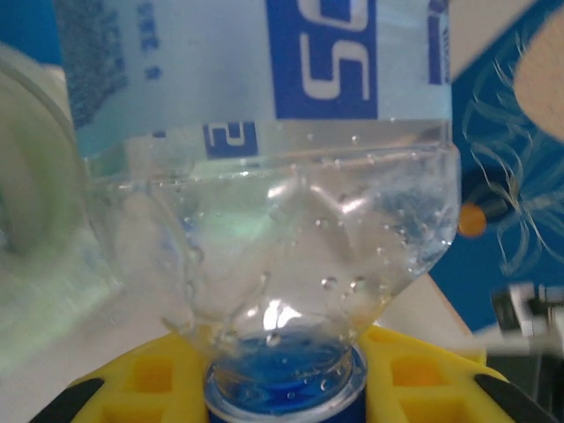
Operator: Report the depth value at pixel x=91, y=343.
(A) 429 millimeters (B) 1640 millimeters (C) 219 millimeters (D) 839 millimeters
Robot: (A) 429 millimeters
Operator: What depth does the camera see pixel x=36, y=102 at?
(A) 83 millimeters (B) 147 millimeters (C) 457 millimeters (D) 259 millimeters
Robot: (D) 259 millimeters
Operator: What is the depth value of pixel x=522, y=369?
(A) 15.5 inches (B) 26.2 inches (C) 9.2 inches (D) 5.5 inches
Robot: (C) 9.2 inches
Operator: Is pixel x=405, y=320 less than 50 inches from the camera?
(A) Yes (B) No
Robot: (A) Yes
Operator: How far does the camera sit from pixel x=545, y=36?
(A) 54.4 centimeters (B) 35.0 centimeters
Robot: (A) 54.4 centimeters
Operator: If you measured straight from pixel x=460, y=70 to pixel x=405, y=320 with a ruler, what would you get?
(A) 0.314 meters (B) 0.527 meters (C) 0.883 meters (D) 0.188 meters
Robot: (B) 0.527 meters
